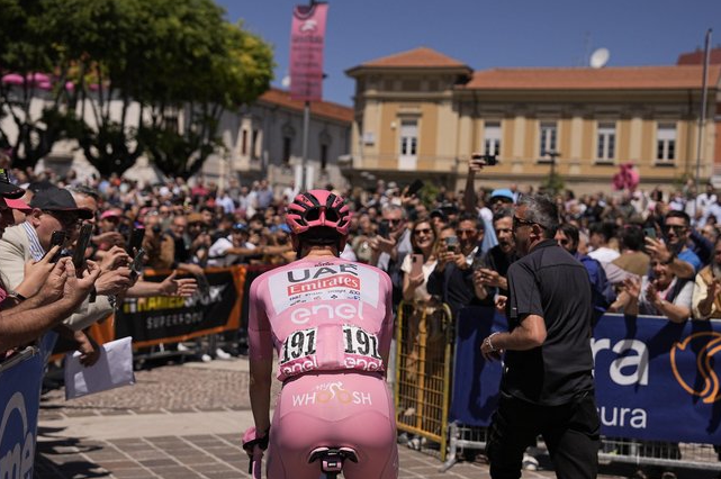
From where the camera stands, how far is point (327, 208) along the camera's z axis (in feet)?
14.3

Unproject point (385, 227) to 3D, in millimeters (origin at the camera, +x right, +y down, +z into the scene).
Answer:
(277, -132, 11360)

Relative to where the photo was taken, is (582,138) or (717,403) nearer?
(717,403)

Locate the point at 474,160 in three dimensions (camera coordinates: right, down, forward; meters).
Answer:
(1.07, -0.75, 9.57)

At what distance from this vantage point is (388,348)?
4299 mm

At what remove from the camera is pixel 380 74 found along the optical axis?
240 ft

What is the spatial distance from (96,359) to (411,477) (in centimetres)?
282

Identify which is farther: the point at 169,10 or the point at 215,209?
the point at 169,10

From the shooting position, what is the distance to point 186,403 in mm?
11320

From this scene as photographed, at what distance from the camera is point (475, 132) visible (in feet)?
234

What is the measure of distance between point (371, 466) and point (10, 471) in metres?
1.76

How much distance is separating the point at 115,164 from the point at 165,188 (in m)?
23.8

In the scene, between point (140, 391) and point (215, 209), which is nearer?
point (140, 391)

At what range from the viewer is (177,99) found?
180ft

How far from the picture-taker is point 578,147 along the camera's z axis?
2700 inches

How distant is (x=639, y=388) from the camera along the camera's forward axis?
27.9ft

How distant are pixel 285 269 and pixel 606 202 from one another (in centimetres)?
2630

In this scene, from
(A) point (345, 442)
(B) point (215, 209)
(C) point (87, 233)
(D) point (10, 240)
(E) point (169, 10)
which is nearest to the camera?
(A) point (345, 442)

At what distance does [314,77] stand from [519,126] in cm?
4914

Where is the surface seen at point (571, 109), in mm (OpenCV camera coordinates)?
(14341, -8811, 68650)

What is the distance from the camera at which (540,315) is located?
5.35 m

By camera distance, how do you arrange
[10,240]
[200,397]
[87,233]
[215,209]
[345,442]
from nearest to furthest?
1. [345,442]
2. [87,233]
3. [10,240]
4. [200,397]
5. [215,209]

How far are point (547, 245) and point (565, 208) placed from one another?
2054 centimetres
